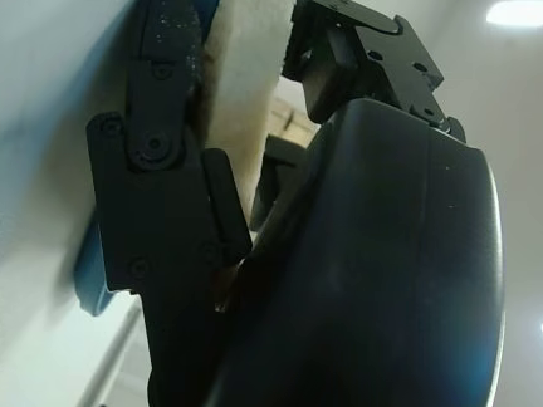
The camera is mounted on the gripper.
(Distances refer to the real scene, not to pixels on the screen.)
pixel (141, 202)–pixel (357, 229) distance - 4.2 cm
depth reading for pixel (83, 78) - 8.0 cm
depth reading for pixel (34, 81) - 6.3 cm
